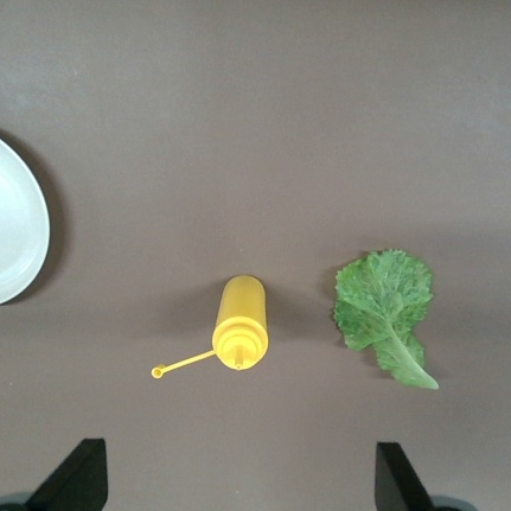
**Question:** If you nudge a selection box from the lettuce leaf to the yellow squeeze bottle at column 240, row 337 on this image using arrow keys, do you press right or left?
**Answer:** left

**Question:** Wiping the photo from its right edge toward its left edge, which gets reached sooner, the lettuce leaf or the yellow squeeze bottle at column 240, row 337?
**Answer:** the lettuce leaf

